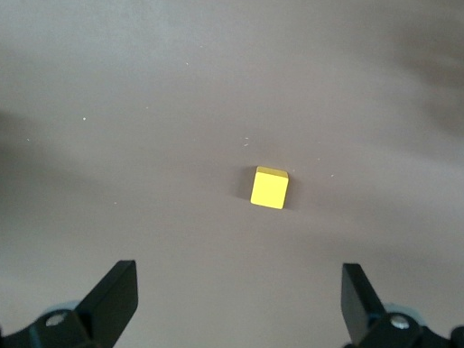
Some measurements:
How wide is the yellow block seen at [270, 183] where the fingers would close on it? approximately 5.0 centimeters
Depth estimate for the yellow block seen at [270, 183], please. approximately 52.1 centimeters
